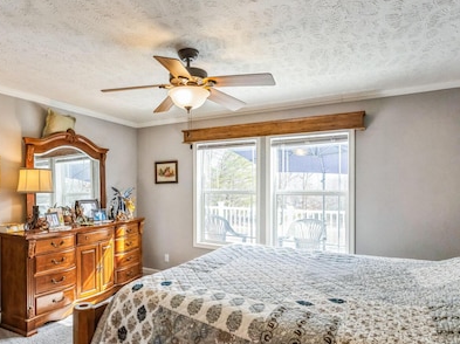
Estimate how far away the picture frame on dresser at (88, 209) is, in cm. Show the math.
Endpoints: (74, 208), (100, 208)
True size ~ 34.5 cm
Size in the image = 100 - 74 = 26 px
Focal length ~ 320 px
Depth = focal length * true size / size in the image = 320 * 34.5 / 26 = 424.6 cm
